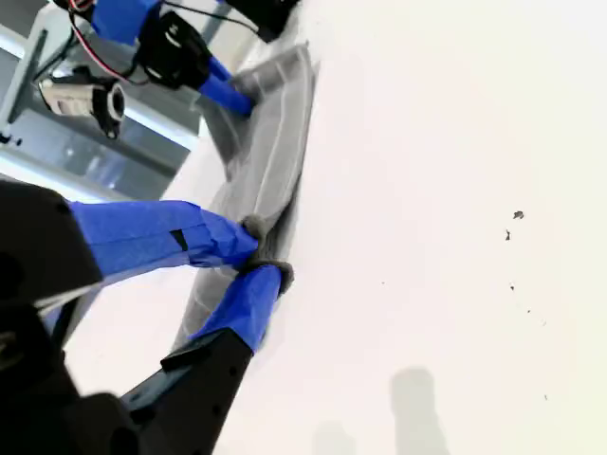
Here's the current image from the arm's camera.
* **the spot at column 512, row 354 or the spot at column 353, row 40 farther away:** spot at column 353, row 40
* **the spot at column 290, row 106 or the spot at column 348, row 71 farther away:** spot at column 290, row 106
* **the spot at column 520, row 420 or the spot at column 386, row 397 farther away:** spot at column 386, row 397
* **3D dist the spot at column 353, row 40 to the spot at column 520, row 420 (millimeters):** 339
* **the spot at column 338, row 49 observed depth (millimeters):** 404
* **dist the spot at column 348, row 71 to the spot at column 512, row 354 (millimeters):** 281
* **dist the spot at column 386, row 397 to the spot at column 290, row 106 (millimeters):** 311
